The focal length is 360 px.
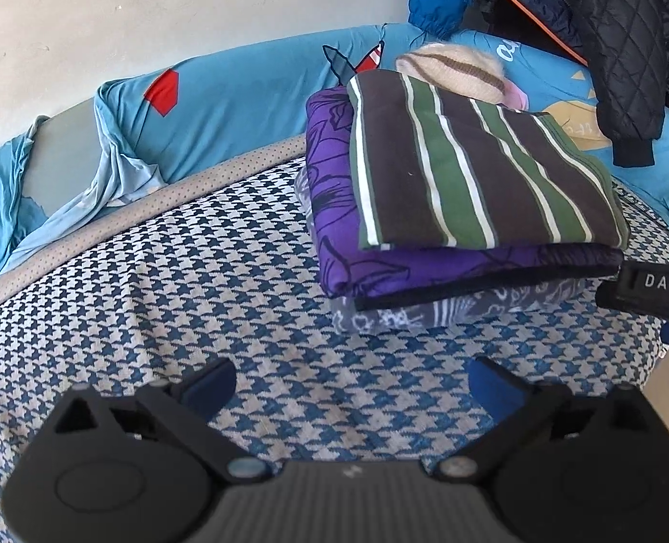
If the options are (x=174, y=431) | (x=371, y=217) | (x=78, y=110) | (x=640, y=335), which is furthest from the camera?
(x=78, y=110)

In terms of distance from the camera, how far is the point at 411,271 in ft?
0.707

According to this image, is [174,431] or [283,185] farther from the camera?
[283,185]

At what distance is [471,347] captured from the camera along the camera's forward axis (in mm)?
276

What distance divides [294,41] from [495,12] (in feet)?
1.157

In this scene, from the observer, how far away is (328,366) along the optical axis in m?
0.276

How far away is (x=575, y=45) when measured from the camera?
378mm

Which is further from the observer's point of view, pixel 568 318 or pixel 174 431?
pixel 568 318

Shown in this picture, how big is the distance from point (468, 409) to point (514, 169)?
183 millimetres

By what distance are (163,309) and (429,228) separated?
0.253m

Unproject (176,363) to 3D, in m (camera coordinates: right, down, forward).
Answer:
(-0.135, 0.077, 0.279)

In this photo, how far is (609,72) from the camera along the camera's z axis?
0.300 m

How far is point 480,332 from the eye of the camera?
286 millimetres

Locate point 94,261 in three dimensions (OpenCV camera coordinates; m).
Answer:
(-0.289, -0.013, 0.363)

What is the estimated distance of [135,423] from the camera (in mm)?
79

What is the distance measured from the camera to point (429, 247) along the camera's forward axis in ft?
0.693

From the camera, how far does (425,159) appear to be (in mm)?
241

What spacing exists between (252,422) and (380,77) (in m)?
0.303

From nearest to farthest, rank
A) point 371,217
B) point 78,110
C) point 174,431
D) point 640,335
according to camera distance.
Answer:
point 174,431, point 371,217, point 640,335, point 78,110

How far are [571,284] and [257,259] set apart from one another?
0.981 ft

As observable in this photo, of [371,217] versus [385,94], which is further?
[385,94]

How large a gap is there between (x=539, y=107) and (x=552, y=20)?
0.165 meters

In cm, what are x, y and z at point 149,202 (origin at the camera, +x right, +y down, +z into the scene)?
(-23.8, -8.9, 41.5)
